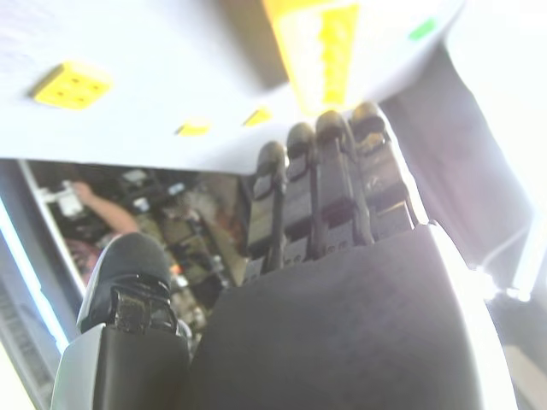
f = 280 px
**Depth to the surface at (202, 61), please.
1) 15 centimetres
2) 27 centimetres
3) 8 centimetres
4) 4 centimetres**
2

**please estimate depth for the surface at (65, 89)
1) 35 centimetres
2) 21 centimetres**
2

**The surface at (26, 115) is less than 50 centimetres from camera, true?
1) Yes
2) No**
1

**Can you tell how much farther the camera is from the surface at (191, 111) than from the surface at (165, 85)?
1) 3 centimetres
2) 6 centimetres**
2

**Is the surface at (61, 63) at a shallower depth than the surface at (96, 121)?
1) No
2) Yes**
2

